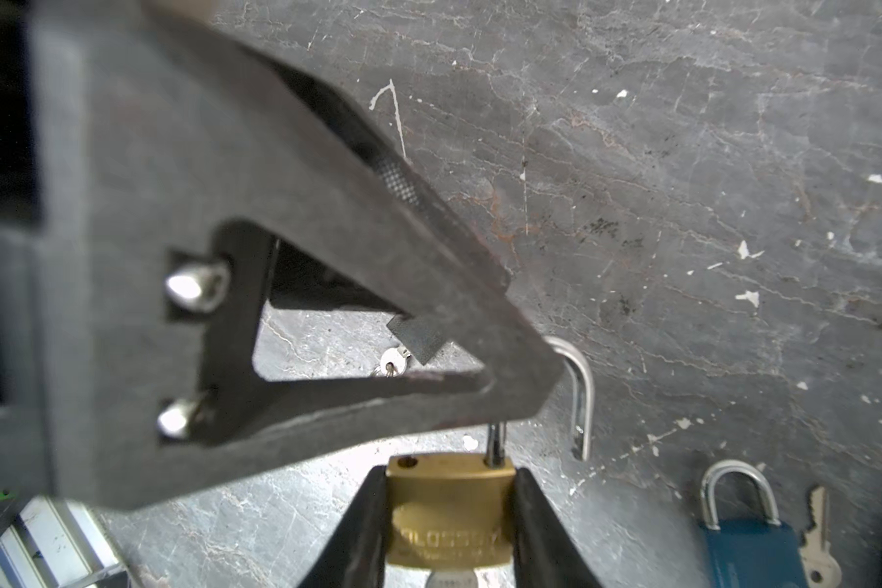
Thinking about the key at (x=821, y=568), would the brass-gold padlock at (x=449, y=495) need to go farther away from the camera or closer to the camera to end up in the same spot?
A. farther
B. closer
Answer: A
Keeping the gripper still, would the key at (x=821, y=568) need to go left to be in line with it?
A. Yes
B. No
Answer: A
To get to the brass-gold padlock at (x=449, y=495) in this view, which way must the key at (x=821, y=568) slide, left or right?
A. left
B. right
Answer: A
